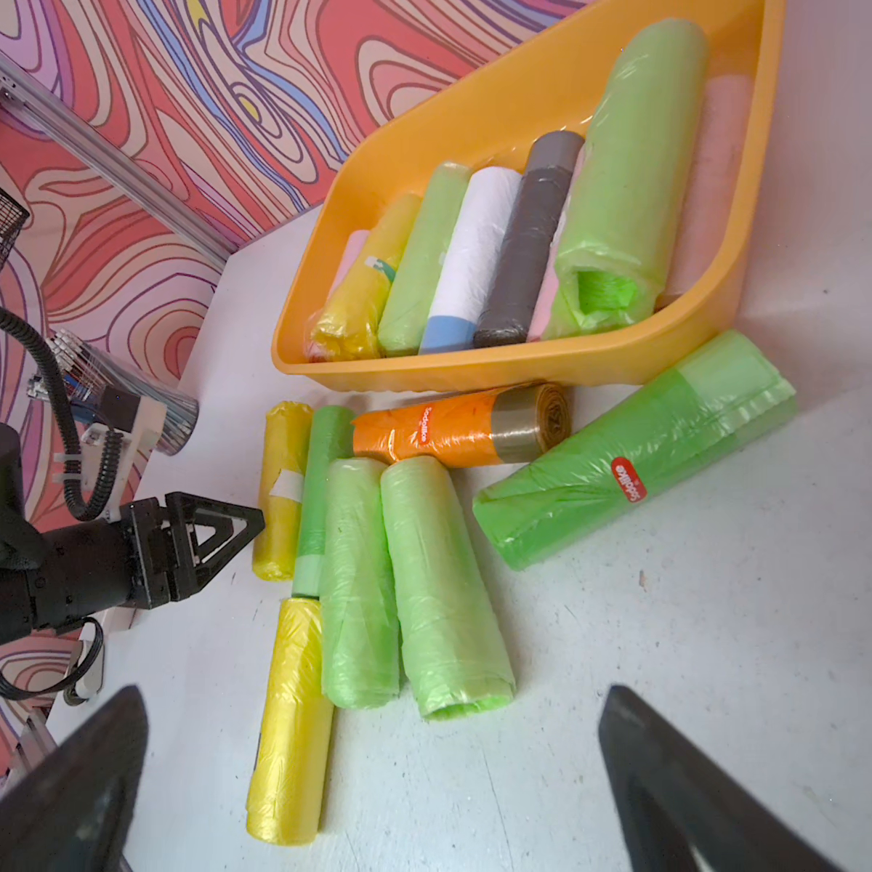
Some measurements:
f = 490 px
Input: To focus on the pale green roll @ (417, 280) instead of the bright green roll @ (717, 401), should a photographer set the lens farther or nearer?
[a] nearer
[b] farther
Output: [b] farther
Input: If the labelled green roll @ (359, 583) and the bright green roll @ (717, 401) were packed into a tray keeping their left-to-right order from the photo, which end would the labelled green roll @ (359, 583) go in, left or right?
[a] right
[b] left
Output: [b] left
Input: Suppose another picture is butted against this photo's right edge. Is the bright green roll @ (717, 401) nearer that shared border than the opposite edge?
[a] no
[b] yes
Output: [b] yes
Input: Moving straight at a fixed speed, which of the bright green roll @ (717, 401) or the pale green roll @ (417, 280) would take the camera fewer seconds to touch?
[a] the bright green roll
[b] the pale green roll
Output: [a] the bright green roll
